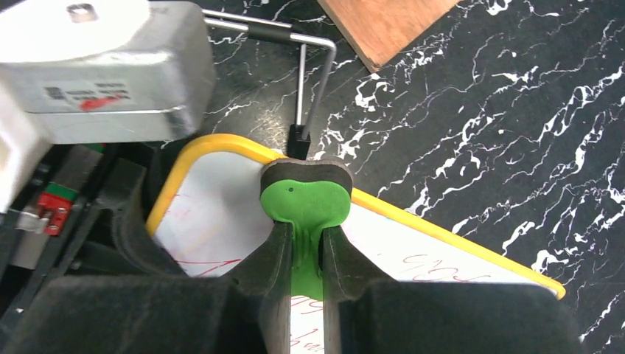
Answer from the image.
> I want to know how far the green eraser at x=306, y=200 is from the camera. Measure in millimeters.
124 millimeters
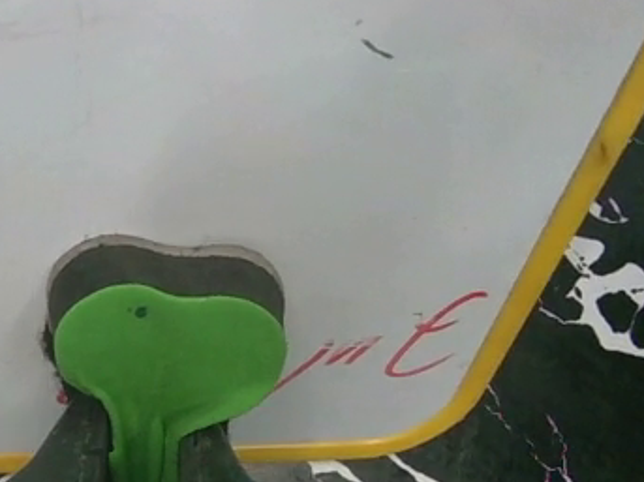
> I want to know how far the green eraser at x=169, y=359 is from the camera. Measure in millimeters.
121 millimeters
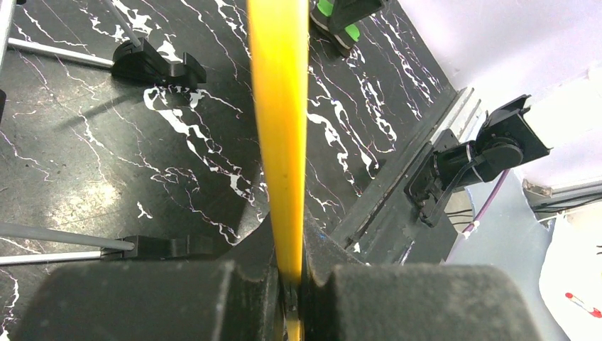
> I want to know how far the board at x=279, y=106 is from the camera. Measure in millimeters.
49 millimeters
